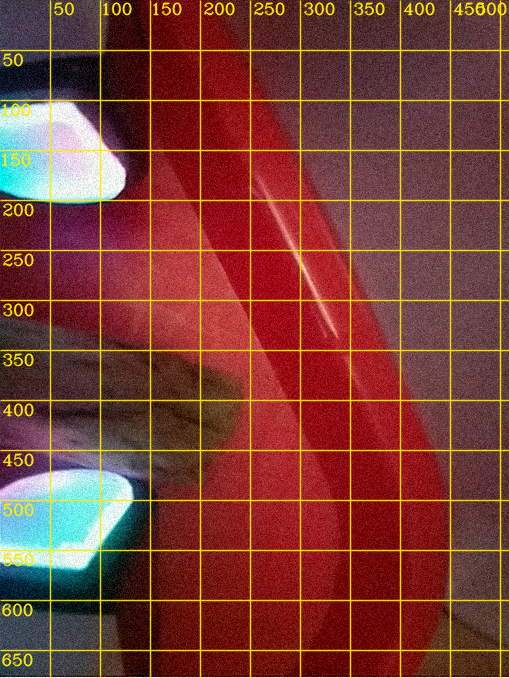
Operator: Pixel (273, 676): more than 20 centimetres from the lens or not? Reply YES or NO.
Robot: NO.
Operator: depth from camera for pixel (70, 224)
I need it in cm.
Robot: 8.0 centimetres.
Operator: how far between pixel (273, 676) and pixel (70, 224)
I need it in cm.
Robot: 12.4 centimetres.
